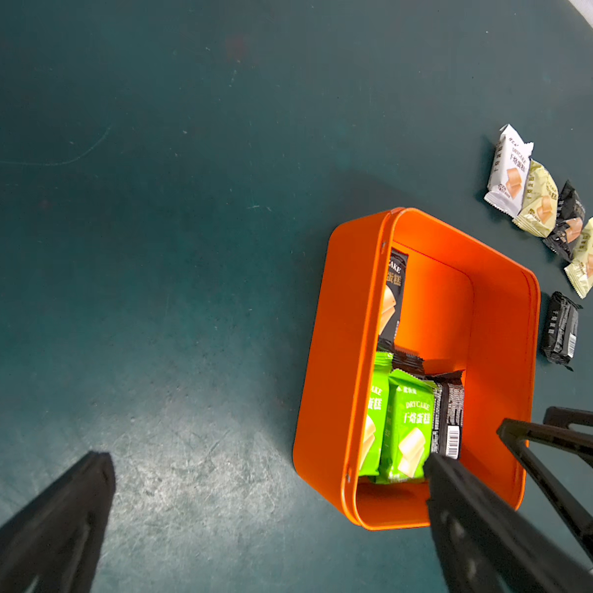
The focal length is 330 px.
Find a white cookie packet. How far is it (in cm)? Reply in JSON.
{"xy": [513, 153], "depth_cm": 34.7}
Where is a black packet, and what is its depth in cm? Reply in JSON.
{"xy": [562, 239], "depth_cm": 39.9}
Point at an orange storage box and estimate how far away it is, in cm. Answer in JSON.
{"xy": [470, 293], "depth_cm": 31.9}
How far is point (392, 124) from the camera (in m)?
0.28
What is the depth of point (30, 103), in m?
0.16
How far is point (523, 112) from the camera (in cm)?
38.2
